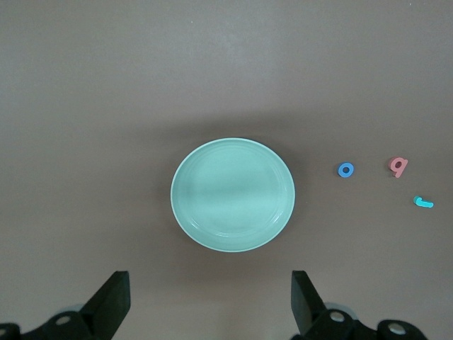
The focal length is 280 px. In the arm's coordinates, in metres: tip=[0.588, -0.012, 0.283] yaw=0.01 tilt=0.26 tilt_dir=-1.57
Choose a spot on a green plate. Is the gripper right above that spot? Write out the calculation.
Green plate: pixel (233, 194)
Where the gripper would land: (222, 150)
Gap right in the image: about 0.017 m
Gap up in the image: about -0.076 m
Image right, in the arm's axes = (cos(yaw), sin(yaw)) = (cos(0.01), sin(0.01)) = (1.000, 0.010)
Image up, in the arm's axes = (-sin(yaw), cos(yaw)) = (-0.010, 1.000)
Move = gap right * image right + gap up * image up = 0.017 * (1.000, 0.010) + (-0.076) * (-0.010, 1.000) = (0.018, -0.076) m
New position = tip + move = (0.588, -0.012) + (0.018, -0.076) = (0.606, -0.088) m
Distance to move = sqrt(0.018^2 + (-0.076)^2) = 0.078 m
Lined up (within 0.02 m)? 0.078 >= 0.02, so no
